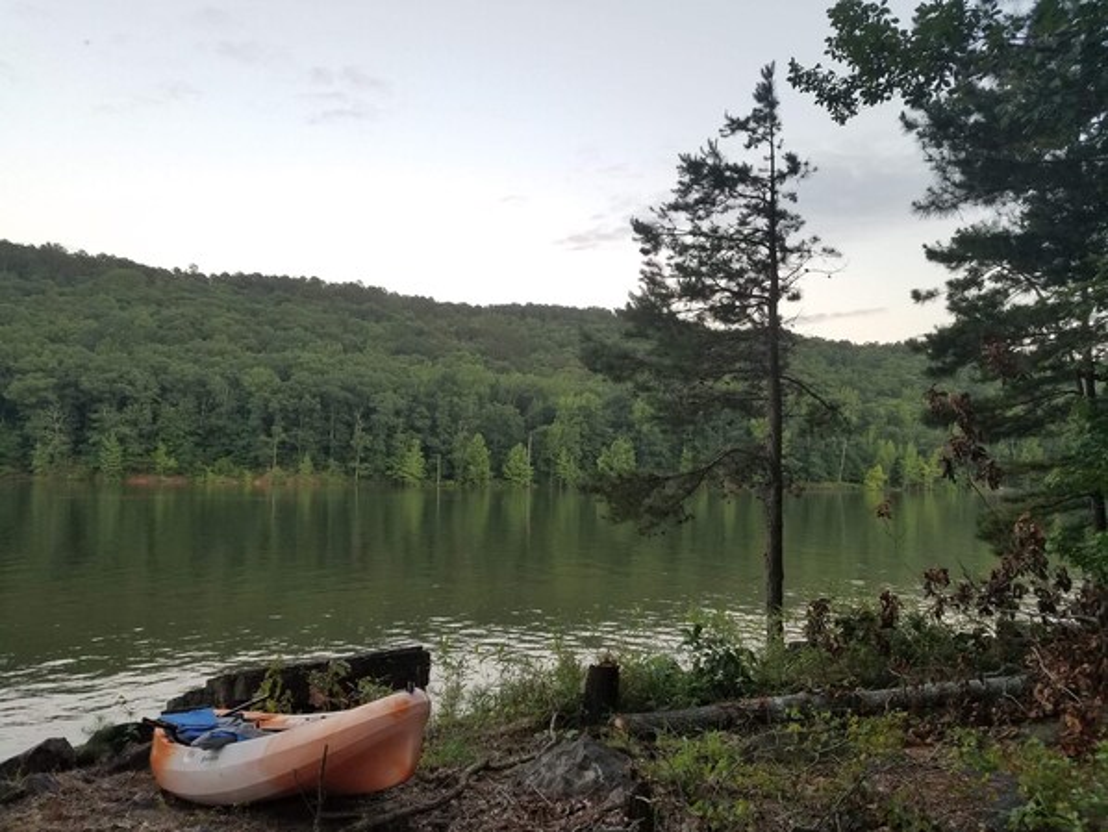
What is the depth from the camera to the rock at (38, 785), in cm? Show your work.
Edge pixels: (22, 786), (59, 781)
Actual size across the view ≈ 34.0 cm
Size in the image = √((59 - 22)² + (786 - 781)²) = 37 px
Focal length ≈ 870 px
Depth = focal length × actual size / size in the image = 870 × 34.0 / 37 = 799.5 cm
